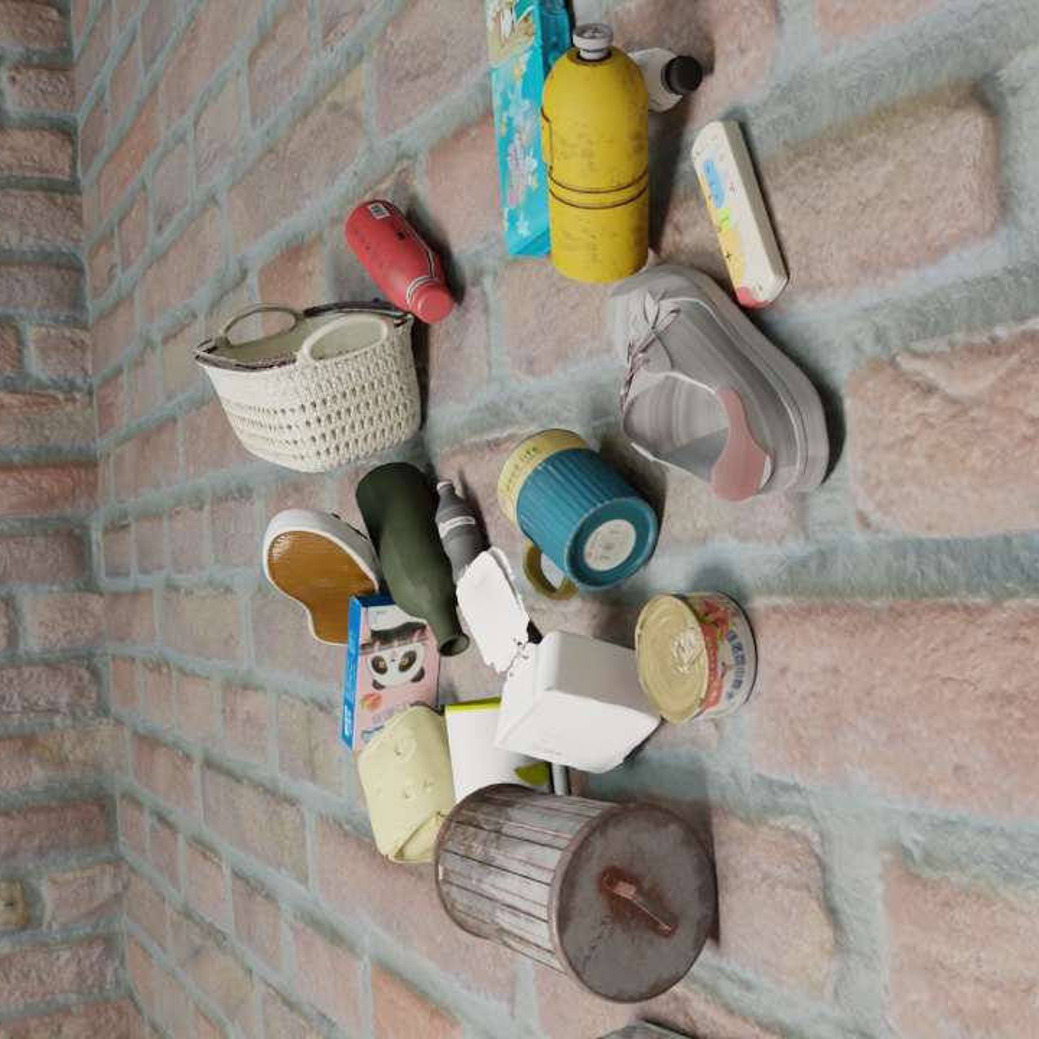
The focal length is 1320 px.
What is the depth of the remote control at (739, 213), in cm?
84.1
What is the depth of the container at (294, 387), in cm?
132.5
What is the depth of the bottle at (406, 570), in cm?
124.8
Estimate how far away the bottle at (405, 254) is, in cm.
125.9
